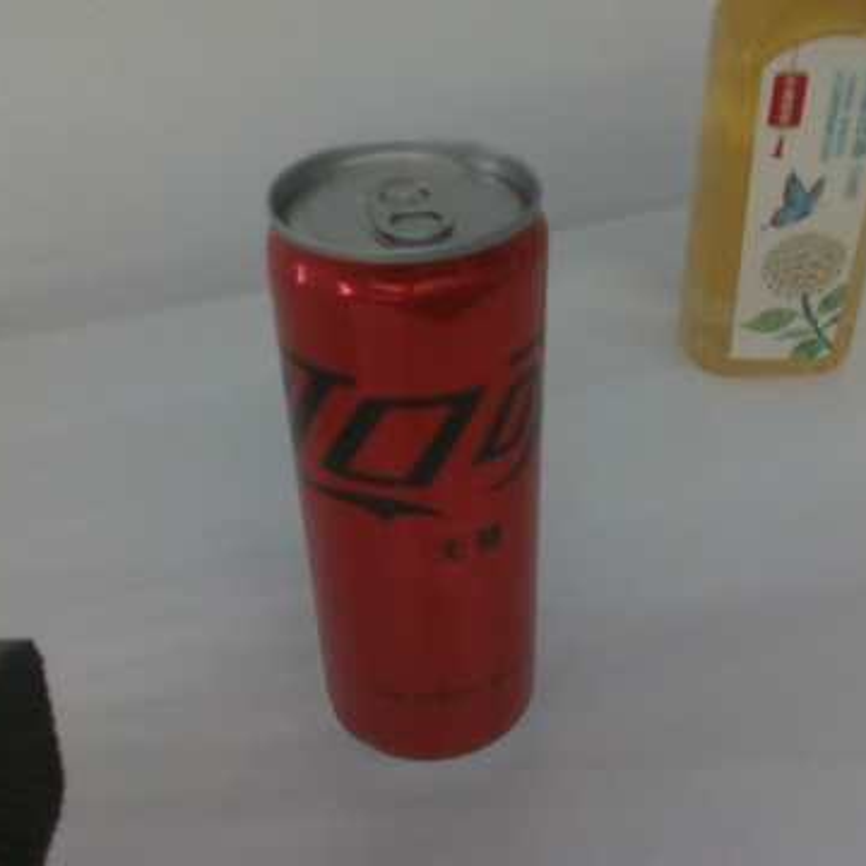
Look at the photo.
the can span ... 14.8 centimetres
the can grasp width ... 5.3 centimetres
the can camera distance ... 22.1 centimetres
